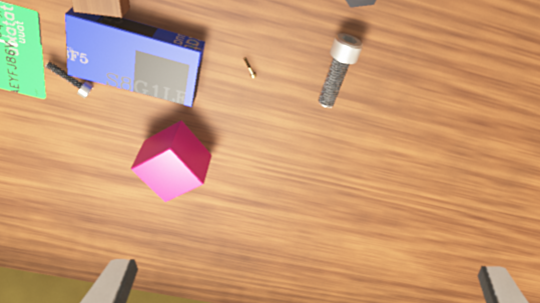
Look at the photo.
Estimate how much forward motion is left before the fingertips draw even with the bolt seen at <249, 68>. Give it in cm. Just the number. 29.4
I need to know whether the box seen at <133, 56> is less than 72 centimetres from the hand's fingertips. Yes.
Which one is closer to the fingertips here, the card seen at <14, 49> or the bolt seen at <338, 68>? bolt
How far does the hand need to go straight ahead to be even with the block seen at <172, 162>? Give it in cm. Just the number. 24.7
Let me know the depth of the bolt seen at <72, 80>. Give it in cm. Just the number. 41.8
